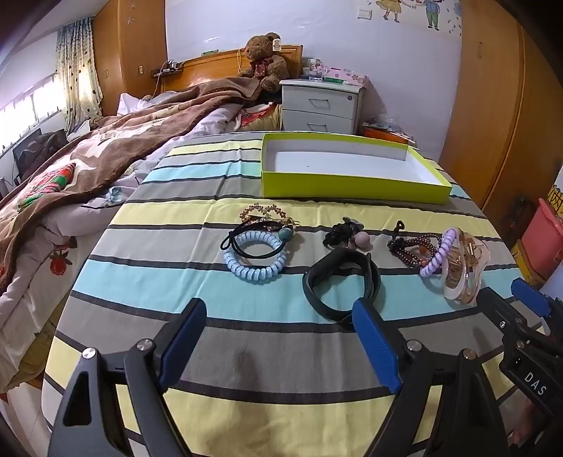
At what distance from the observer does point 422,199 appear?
0.25m

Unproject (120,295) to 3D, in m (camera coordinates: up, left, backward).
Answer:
(-0.049, 0.145, -0.156)

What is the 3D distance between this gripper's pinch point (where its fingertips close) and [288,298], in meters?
0.03

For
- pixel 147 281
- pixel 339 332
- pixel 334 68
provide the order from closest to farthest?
pixel 339 332
pixel 147 281
pixel 334 68

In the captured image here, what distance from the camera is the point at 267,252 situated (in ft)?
0.64

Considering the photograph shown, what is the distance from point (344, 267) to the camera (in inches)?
7.14

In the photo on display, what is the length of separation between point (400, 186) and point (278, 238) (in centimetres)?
17.6

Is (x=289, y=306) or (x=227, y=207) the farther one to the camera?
(x=227, y=207)

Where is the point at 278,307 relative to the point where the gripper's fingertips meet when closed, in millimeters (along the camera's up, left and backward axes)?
(-14, 0, -25)

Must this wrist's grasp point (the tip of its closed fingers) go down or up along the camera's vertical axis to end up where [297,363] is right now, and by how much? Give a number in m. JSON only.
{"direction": "down", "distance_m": 0.045}

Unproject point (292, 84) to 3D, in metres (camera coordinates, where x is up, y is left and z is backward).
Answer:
(0.782, -0.073, -0.863)

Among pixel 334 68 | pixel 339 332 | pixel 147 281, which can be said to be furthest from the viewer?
pixel 334 68

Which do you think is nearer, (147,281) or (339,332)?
(339,332)

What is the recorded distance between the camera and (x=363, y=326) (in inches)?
3.78

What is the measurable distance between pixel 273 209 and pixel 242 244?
1.93 inches

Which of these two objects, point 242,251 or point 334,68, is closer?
point 242,251

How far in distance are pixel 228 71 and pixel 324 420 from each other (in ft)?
6.30

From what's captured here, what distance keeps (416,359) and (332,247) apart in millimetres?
143

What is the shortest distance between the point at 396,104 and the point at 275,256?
147.2cm

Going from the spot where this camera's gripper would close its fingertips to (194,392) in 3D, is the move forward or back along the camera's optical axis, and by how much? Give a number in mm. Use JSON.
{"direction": "back", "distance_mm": 23}

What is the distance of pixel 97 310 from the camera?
0.464ft

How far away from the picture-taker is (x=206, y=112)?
2.359ft

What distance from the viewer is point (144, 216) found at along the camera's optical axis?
233mm

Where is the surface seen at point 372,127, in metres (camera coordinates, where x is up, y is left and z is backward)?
(0.709, -0.581, -1.109)

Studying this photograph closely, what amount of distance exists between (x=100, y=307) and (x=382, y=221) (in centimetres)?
30.7

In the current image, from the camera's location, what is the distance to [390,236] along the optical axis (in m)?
0.21

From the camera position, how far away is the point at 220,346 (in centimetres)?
13.3
